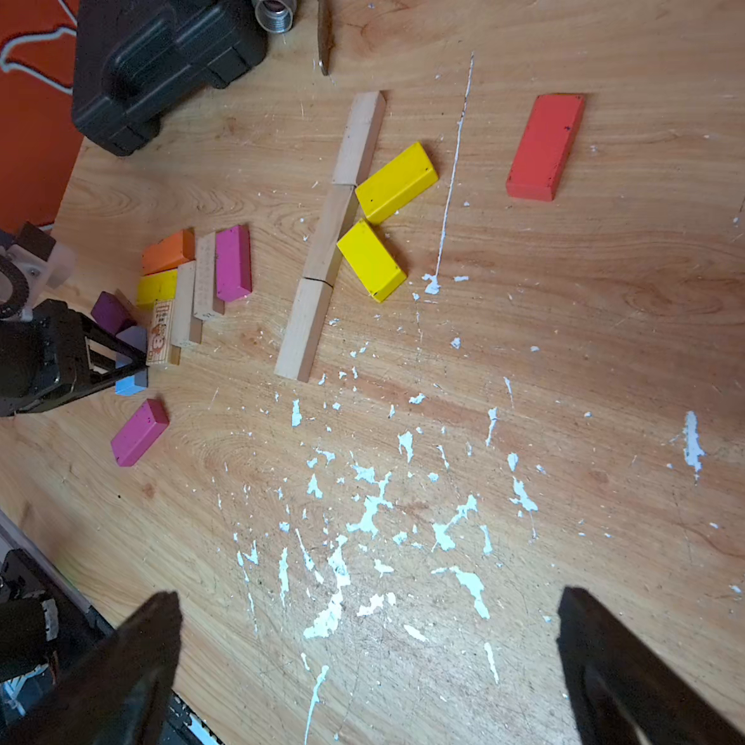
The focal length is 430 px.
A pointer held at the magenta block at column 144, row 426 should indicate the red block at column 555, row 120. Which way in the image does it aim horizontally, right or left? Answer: Right
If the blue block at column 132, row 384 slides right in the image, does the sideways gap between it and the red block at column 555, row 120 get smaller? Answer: Yes
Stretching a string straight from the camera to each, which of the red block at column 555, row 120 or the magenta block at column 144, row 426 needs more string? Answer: The magenta block
